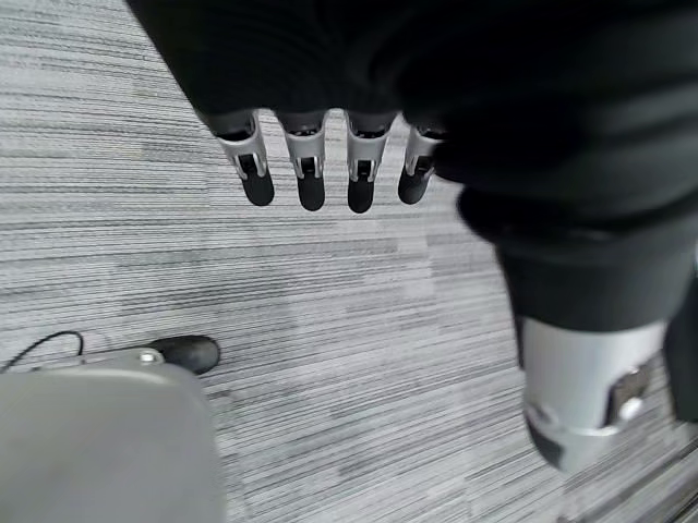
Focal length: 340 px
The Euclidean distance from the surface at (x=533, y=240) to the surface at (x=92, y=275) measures 64 cm.
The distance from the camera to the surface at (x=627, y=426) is 112 cm.
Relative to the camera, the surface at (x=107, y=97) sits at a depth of 53 cm.
